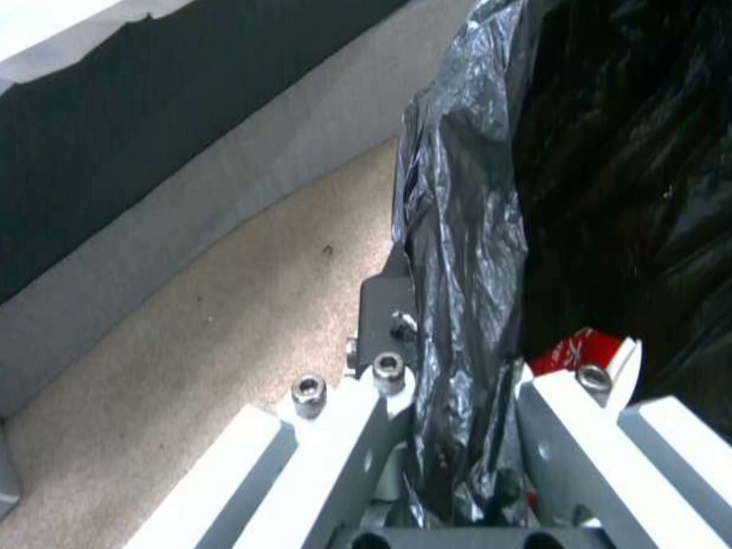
Q: quick check: the point at (92, 349) or the point at (150, 55) closer to cam? Reply in plain English.
A: The nearer one is the point at (150, 55).
Q: How far would I have to move to get from the point at (81, 141) to the point at (297, 215) in a straight line? Reply in plain English.
A: Approximately 0.345 m.
Q: Please compute the straight-line distance between the point at (348, 56) and the point at (150, 55). Reply in plain English.
A: 0.308 m or so.
Q: Please tell me whether the point at (297, 215) or the point at (81, 141) is farther from the camera. Reply in plain English.
A: I'd go with the point at (297, 215).
Q: What depth would a depth sensor at the camera report for the point at (45, 452)? Reply in plain English.
A: 0.506 m.
